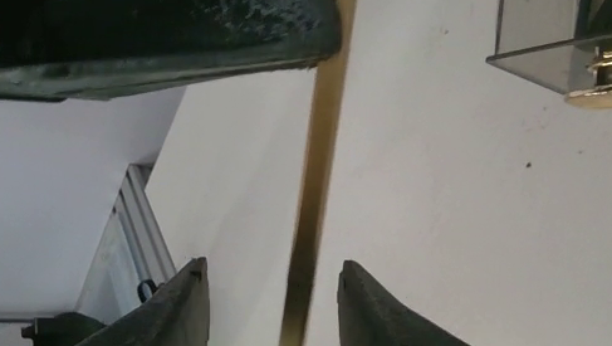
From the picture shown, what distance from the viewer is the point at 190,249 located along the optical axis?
1.783 ft

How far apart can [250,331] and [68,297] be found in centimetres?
47.7

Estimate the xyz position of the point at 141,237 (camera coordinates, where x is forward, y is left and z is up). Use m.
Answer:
(0.637, 0.197, -0.077)

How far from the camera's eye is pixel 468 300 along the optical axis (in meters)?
0.285

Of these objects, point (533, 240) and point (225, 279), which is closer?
point (533, 240)

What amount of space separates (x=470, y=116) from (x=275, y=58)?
0.207 m

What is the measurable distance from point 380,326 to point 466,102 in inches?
9.29

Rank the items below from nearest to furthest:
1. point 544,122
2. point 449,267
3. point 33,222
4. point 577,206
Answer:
1. point 577,206
2. point 544,122
3. point 449,267
4. point 33,222

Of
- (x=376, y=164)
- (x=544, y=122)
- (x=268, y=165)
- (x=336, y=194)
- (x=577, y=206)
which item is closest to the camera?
(x=577, y=206)

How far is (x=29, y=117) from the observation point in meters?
0.619

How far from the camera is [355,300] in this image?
0.114 meters

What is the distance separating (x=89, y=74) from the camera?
123mm

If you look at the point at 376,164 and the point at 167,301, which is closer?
the point at 167,301

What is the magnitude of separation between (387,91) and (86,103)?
1.385 feet

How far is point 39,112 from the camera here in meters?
0.621

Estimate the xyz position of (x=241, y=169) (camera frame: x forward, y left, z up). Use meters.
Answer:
(0.489, 0.058, 0.003)

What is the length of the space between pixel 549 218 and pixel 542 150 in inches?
1.32

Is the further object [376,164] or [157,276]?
[157,276]

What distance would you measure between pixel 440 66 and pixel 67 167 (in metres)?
0.520

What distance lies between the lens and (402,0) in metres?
0.365

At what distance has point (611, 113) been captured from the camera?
0.811ft

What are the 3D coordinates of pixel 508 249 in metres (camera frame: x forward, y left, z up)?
(0.273, -0.101, -0.039)

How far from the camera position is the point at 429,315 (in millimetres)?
302
